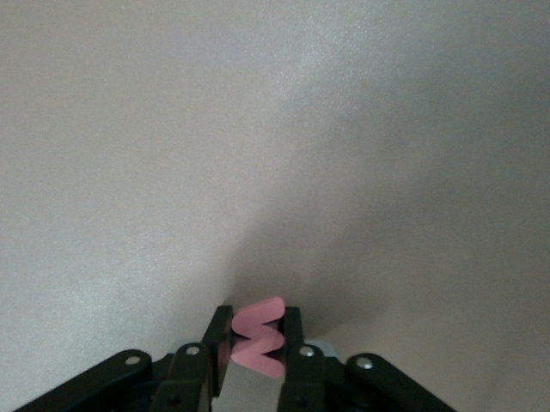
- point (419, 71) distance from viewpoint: 151 millimeters
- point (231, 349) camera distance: 150 millimeters
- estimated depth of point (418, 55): 151 millimeters
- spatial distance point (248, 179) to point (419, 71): 93 millimeters
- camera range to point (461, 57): 150 millimeters
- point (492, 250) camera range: 154 millimeters
